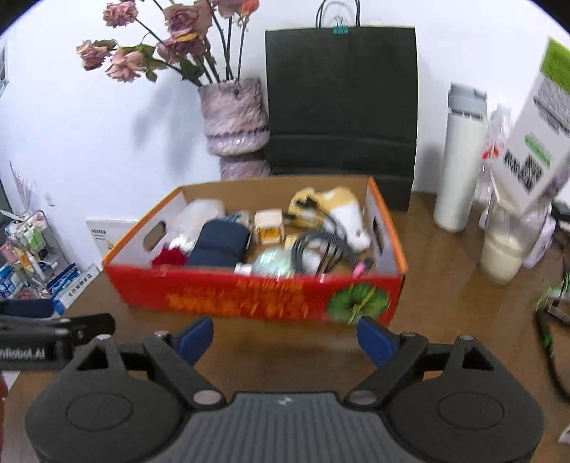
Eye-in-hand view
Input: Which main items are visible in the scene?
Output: Box of small items, vase with flowers, black bag, white bottle, black gripper.
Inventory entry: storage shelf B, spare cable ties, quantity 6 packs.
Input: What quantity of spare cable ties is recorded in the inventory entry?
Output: The recorded quantity of spare cable ties is 6 packs.
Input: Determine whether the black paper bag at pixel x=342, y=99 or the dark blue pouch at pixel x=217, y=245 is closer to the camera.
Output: dark blue pouch
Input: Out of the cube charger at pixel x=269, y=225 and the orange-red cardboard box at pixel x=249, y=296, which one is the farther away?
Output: cube charger
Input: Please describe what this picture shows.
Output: A red box filled with assorted small items rests on a brown surface, with a pinkish vase of flowers, a black bag and a white bottle behind it and black gripper parts in the foreground.
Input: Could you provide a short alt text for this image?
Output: An open red box of assorted items stands on a brown surface before a black gripper.
